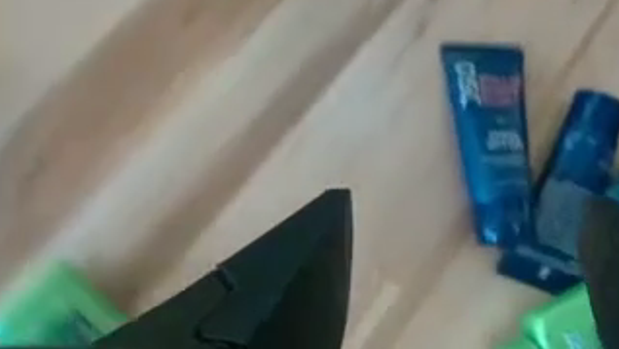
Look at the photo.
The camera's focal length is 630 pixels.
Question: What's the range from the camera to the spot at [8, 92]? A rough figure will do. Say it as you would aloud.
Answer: twenty-eight centimetres

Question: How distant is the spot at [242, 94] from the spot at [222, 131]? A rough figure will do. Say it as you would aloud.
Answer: two centimetres

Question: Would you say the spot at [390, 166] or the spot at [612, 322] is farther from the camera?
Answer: the spot at [390, 166]

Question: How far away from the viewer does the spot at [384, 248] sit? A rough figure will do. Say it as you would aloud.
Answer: thirty centimetres

